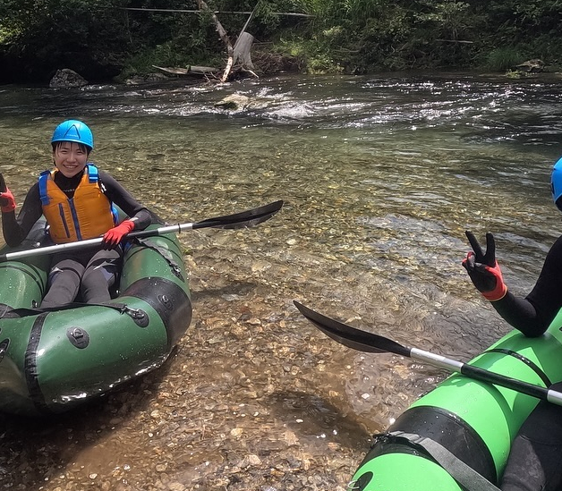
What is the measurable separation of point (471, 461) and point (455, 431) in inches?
4.2

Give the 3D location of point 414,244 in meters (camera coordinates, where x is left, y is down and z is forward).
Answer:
(-1.13, -0.04, 5.36)

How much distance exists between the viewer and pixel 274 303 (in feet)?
14.9

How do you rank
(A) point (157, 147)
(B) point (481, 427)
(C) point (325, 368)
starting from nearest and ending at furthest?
1. (B) point (481, 427)
2. (C) point (325, 368)
3. (A) point (157, 147)

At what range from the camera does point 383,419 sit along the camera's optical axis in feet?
11.1

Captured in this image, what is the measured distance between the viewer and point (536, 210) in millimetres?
6017

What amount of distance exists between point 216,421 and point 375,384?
36.7 inches

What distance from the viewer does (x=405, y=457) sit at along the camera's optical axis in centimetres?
222

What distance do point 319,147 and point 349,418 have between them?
19.8 ft

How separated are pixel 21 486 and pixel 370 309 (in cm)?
241

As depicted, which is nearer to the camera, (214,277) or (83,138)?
(83,138)

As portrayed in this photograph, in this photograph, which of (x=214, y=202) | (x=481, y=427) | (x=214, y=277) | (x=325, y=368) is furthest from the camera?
(x=214, y=202)

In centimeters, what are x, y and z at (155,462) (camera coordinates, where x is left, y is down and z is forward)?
(60, 99, 307)

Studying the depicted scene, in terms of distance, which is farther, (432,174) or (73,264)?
(432,174)

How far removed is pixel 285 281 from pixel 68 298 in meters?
1.72

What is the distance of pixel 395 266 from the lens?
502 centimetres

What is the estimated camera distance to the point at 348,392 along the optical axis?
141 inches

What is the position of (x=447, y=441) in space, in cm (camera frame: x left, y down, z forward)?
(-58, 67, 236)

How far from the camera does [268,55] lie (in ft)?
59.7

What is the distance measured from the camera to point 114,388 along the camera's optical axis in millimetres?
3277

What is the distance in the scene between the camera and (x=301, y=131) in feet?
33.4

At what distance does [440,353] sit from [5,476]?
8.11ft

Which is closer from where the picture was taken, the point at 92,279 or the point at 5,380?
the point at 5,380
